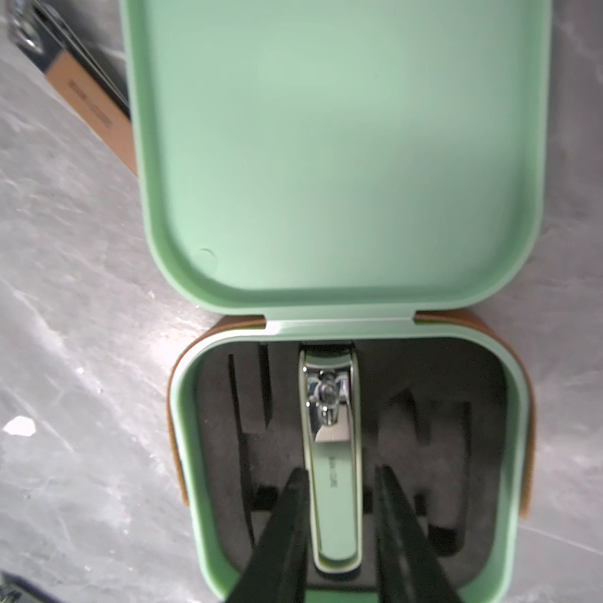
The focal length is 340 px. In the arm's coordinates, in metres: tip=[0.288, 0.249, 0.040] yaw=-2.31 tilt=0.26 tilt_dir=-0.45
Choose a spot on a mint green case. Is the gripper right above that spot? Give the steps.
Mint green case: pixel (336, 157)
Going straight down, the gripper lands at: (329, 452)
Offset right in the image ~ 0.001 m
Offset up in the image ~ 0.085 m
Image right, in the arm's axes = (cos(yaw), sin(yaw)) = (cos(-2.31), sin(-2.31)) = (-0.674, -0.739)
Image up, in the arm's axes = (-sin(yaw), cos(yaw)) = (0.739, -0.674)
Move = offset right * image right + offset up * image up = 0.001 * (-0.674, -0.739) + 0.085 * (0.739, -0.674) = (0.062, -0.058) m
Goal = tip + move = (0.288, 0.249) + (0.062, -0.058) = (0.350, 0.191) m
Length of the move = sqrt(0.062**2 + (-0.058)**2) = 0.085 m
Lined up (within 0.02 m)? 0.085 >= 0.02, so no
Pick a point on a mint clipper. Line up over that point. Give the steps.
Mint clipper: pixel (329, 418)
Going straight down, the gripper lands at: (329, 452)
Offset right in the image ~ 0.000 m
Offset up in the image ~ 0.012 m
Image right, in the arm's axes = (cos(yaw), sin(yaw)) = (cos(-2.31), sin(-2.31)) = (-0.674, -0.739)
Image up, in the arm's axes = (-sin(yaw), cos(yaw)) = (0.739, -0.674)
Move = offset right * image right + offset up * image up = 0.000 * (-0.674, -0.739) + 0.012 * (0.739, -0.674) = (0.009, -0.008) m
Goal = tip + move = (0.288, 0.249) + (0.009, -0.008) = (0.297, 0.241) m
Length of the move = sqrt(0.009**2 + (-0.008)**2) = 0.012 m
Lined up before the move (within 0.02 m)? 0.012 < 0.02, so yes
